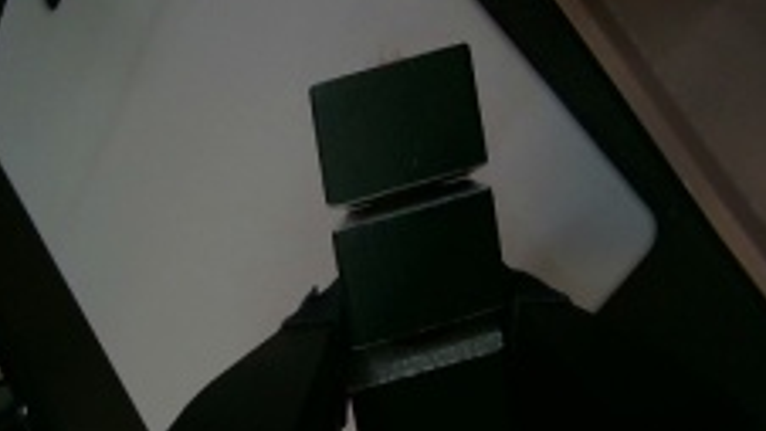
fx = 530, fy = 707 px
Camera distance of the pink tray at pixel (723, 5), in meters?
Its depth is about 0.193 m.
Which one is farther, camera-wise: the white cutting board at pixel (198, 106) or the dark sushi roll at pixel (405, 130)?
The white cutting board is farther.
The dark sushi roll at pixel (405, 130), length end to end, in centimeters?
About 3.2 cm.
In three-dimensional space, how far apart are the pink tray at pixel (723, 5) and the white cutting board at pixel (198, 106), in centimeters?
approx 25.8 cm
